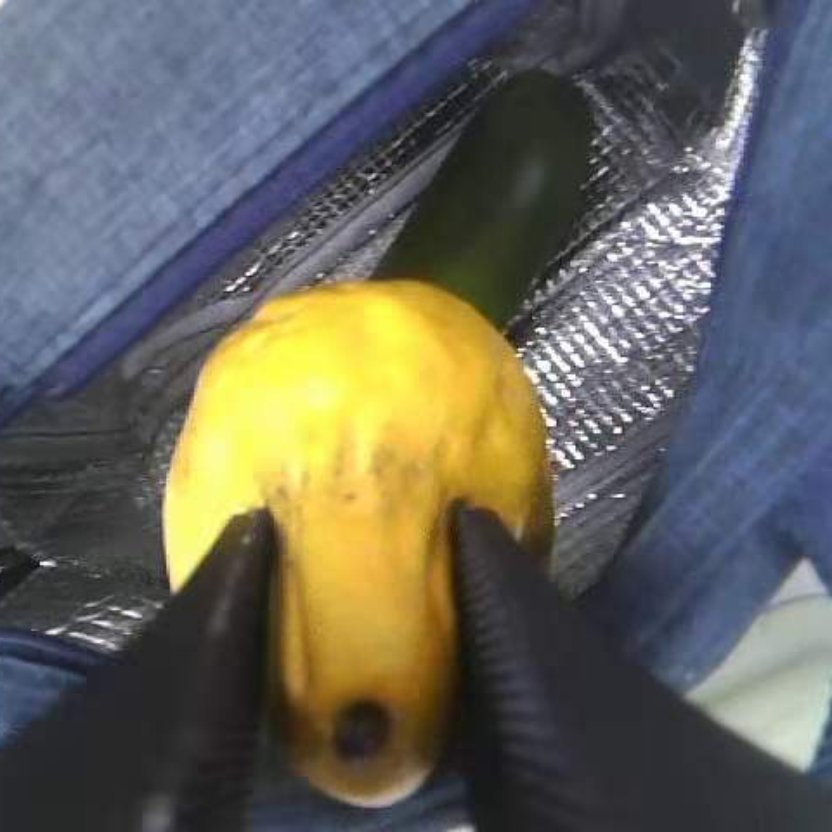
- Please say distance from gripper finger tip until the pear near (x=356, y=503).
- Roughly 0.019m.
